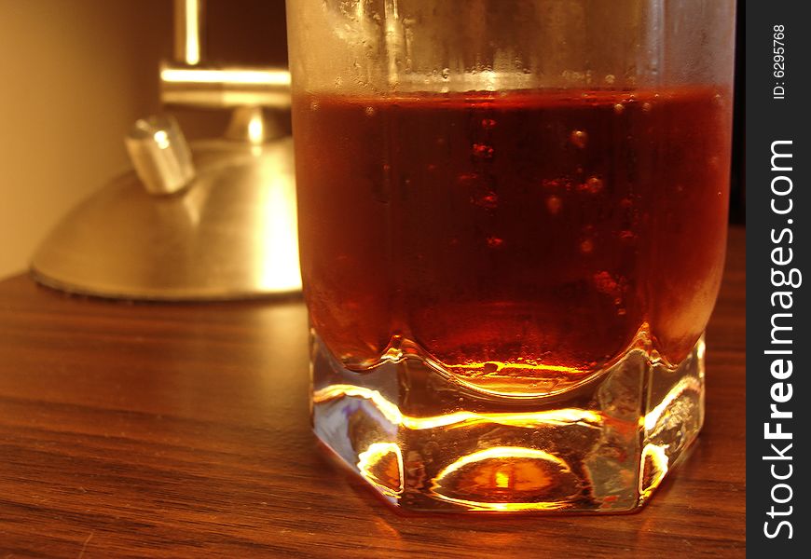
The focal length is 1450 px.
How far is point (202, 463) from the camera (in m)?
0.280
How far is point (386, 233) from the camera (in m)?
0.261
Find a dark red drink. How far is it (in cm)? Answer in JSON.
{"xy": [514, 228], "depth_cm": 25.2}
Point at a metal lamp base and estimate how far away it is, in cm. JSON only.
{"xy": [184, 232], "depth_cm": 45.7}
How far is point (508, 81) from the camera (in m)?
0.248
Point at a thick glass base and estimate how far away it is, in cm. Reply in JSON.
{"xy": [510, 435], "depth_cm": 25.7}
